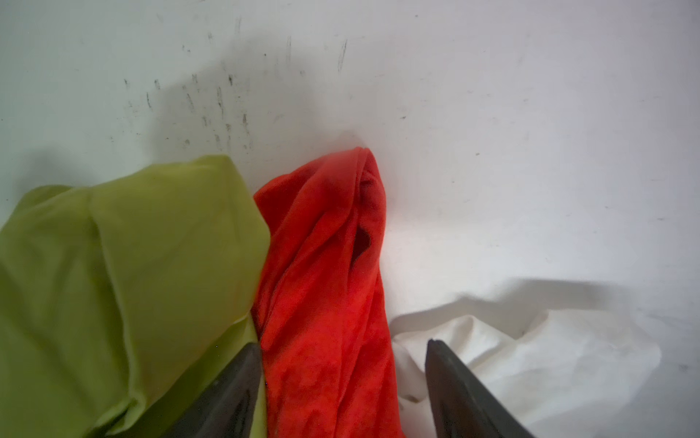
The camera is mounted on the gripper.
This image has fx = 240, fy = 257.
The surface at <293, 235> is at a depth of 0.139 m.
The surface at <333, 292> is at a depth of 0.133 m.
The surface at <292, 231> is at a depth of 0.139 m.
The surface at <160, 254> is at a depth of 0.086 m.
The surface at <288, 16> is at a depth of 0.161 m.
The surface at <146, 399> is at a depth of 0.085 m.
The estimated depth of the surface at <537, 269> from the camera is 0.143 m.
